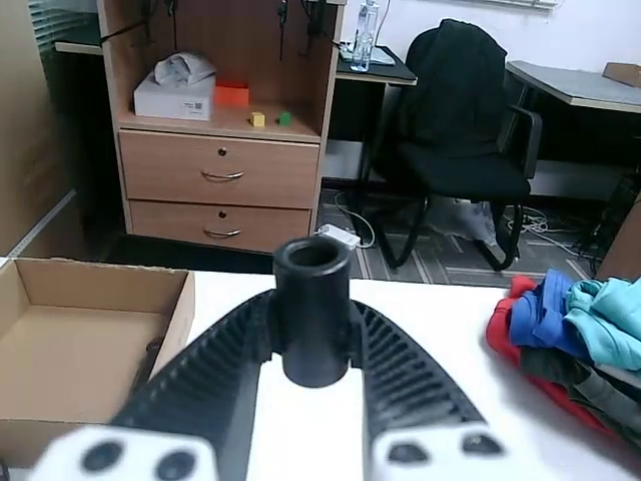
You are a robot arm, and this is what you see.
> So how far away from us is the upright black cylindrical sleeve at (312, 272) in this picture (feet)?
About 0.4 feet
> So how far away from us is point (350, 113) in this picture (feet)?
About 6.9 feet
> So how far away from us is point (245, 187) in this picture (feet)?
About 4.2 feet
